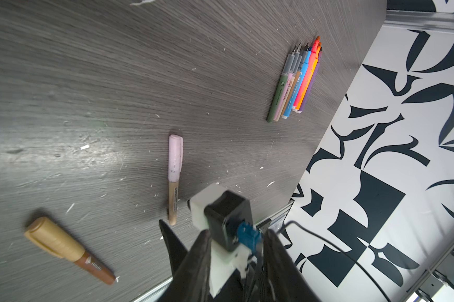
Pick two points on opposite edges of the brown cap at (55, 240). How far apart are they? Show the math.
Physical size ~ 2.1 cm
Opposite edges: (47, 251), (63, 230)
Size in the image = sqrt((63 - 47)**2 + (251 - 230)**2) = 26 px
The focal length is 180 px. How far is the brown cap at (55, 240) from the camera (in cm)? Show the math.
Distance = focal length * physical size / size in the image = 180 * 2.1 / 26 = 14.5 cm
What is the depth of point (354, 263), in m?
0.645
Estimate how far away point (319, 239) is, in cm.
71.9
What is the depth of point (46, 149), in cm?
12.6
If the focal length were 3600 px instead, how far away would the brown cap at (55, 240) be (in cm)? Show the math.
Distance = focal length * physical size / size in the image = 3600 * 2.1 / 26 = 290.8 cm
